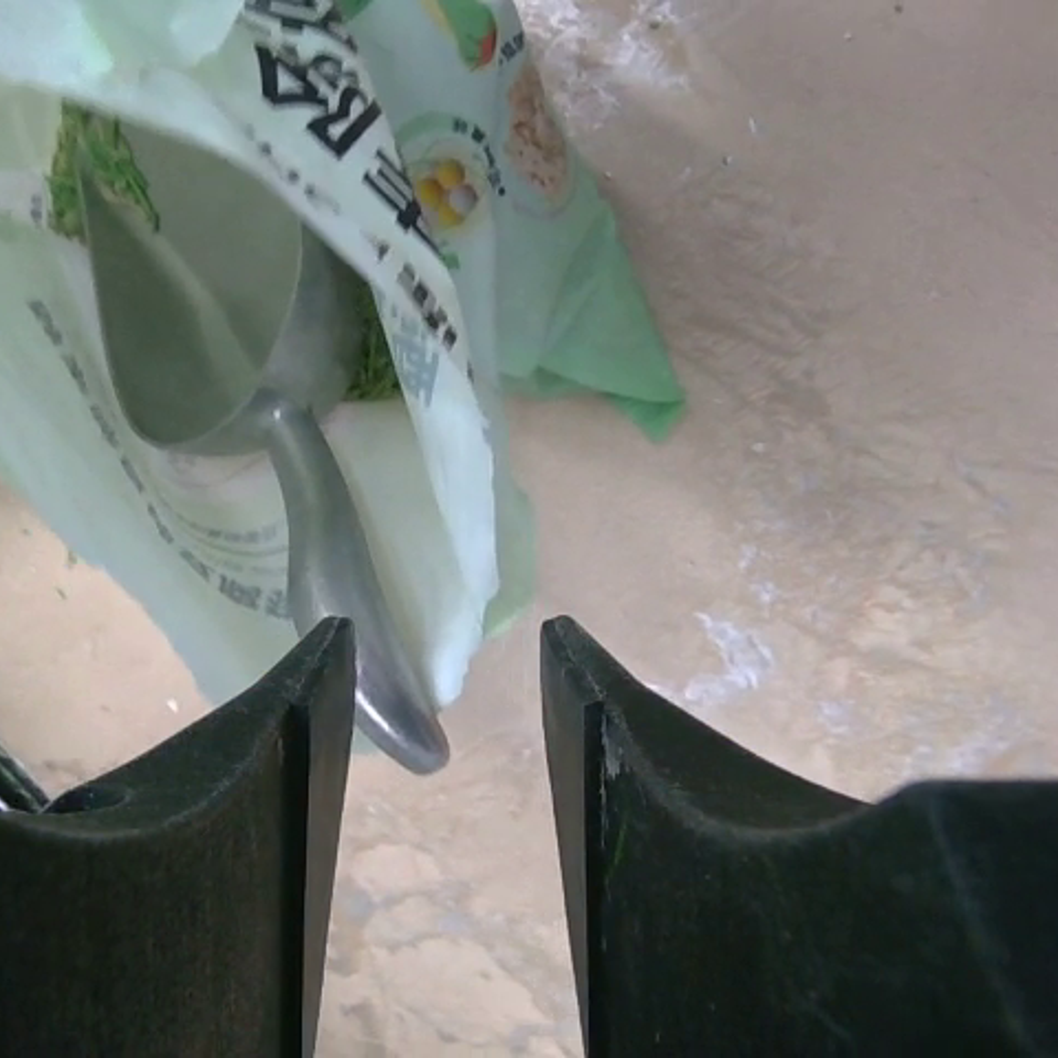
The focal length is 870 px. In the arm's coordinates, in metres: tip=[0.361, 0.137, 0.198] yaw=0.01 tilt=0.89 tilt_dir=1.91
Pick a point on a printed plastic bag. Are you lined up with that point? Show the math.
Printed plastic bag: at (318, 82)
Spot straight below the gripper: (476, 619)
Offset right in the image ~ -0.026 m
Offset up in the image ~ 0.099 m
Image right, in the arm's axes = (cos(yaw), sin(yaw)) = (cos(0.01), sin(0.01)) = (1.000, 0.010)
Image up, in the arm's axes = (-sin(yaw), cos(yaw)) = (-0.010, 1.000)
Move = offset right * image right + offset up * image up = -0.026 * (1.000, 0.010) + 0.099 * (-0.010, 1.000) = (-0.027, 0.099) m
Target = tip + move = (0.361, 0.137) + (-0.027, 0.099) = (0.334, 0.236) m
Distance to move = sqrt((-0.027)**2 + 0.099**2) = 0.103 m
Lined up (within 0.02 m)? 0.103 >= 0.02, so no
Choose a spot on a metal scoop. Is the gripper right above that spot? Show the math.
Metal scoop: at (230, 309)
Spot straight below the gripper: (476, 619)
Offset right in the image ~ -0.114 m
Offset up in the image ~ 0.082 m
Image right, in the arm's axes = (cos(yaw), sin(yaw)) = (cos(0.01), sin(0.01)) = (1.000, 0.010)
Image up, in the arm's axes = (-sin(yaw), cos(yaw)) = (-0.010, 1.000)
Move = offset right * image right + offset up * image up = -0.114 * (1.000, 0.010) + 0.082 * (-0.010, 1.000) = (-0.115, 0.081) m
Target = tip + move = (0.361, 0.137) + (-0.115, 0.081) = (0.246, 0.218) m
Distance to move = sqrt((-0.115)**2 + 0.081**2) = 0.141 m
Lined up (within 0.02 m)? 0.141 >= 0.02, so no
